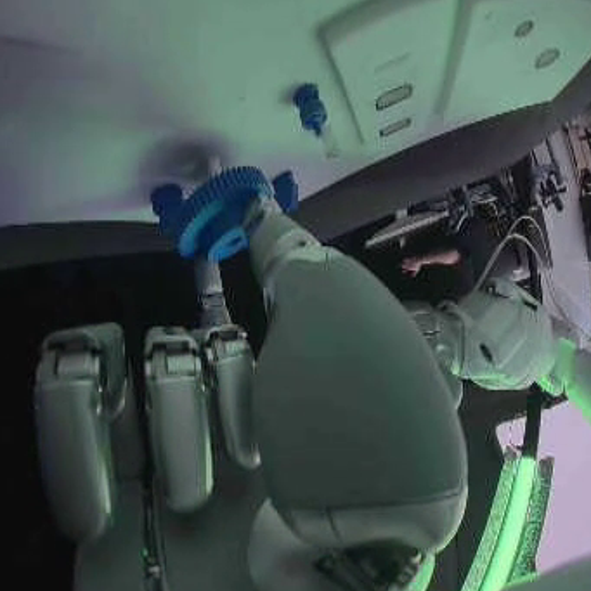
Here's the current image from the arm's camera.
delta depth point (314, 85) vs point (267, 58), in inches? Answer in JSON.
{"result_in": 0.9}
If I'm looking through this camera, how far away is point (399, 106), in inches? Answer in JSON.
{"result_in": 4.9}
ok so point (278, 92) and point (108, 134), which one is further away from the camera in this shot
Answer in JSON.
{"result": "point (278, 92)"}
